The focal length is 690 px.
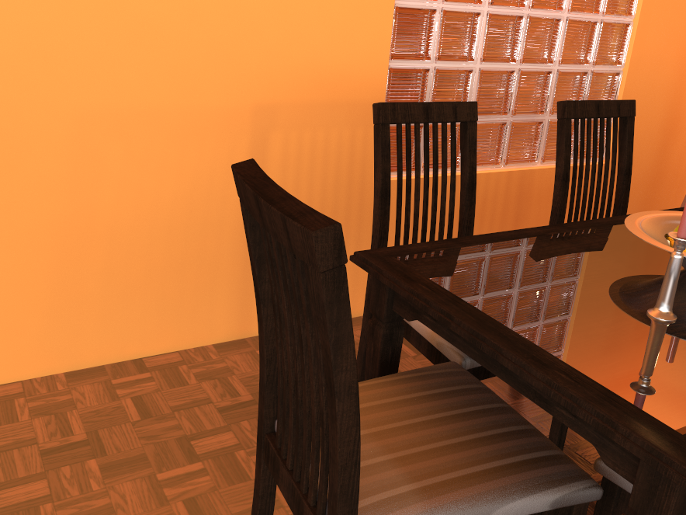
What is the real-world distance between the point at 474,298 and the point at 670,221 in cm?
54

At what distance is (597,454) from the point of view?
1.71m

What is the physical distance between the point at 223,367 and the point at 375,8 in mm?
1109

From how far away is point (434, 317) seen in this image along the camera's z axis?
1.07 m

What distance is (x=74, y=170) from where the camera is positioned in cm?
169

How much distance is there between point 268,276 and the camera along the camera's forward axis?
960mm

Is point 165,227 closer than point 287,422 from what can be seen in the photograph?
No

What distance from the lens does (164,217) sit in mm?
1852

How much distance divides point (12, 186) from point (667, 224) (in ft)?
4.78

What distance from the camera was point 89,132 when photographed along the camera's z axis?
5.50 ft

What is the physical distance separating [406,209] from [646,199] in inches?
68.9

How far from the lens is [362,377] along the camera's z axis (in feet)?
5.53

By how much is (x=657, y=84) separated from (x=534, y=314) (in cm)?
204

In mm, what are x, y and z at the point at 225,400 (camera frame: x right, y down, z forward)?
(-307, 372, 1800)

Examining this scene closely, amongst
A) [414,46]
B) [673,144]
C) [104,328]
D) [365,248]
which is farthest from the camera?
[673,144]

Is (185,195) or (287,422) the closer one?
(287,422)

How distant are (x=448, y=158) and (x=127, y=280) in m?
1.11

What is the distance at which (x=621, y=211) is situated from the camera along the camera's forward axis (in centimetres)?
197

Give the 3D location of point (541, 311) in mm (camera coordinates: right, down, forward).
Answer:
(309, 83, 1077)

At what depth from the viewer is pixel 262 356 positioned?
40.2 inches

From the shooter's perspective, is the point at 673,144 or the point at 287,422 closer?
the point at 287,422

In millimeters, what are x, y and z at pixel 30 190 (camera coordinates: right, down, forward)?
(-755, -161, 1654)

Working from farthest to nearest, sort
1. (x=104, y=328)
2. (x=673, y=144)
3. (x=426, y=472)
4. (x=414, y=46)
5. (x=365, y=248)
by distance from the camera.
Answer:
(x=673, y=144) > (x=365, y=248) > (x=414, y=46) > (x=104, y=328) > (x=426, y=472)
